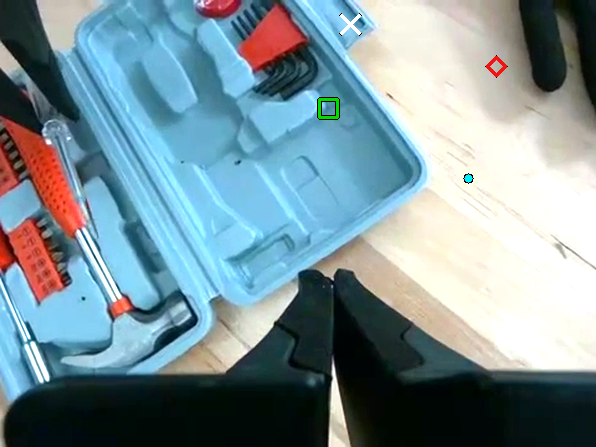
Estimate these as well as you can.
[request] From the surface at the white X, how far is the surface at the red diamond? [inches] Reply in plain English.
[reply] Somewhere around 3.3 inches.
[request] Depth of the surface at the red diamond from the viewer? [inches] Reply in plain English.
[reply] Approximately 8.7 inches.
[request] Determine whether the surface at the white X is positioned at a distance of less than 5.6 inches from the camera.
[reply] no
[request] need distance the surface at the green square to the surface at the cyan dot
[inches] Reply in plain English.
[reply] 3.3 inches
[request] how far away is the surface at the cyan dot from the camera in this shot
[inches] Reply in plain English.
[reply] That's 8.4 inches.
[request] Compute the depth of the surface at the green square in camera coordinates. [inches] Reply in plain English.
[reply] Around 8.8 inches.
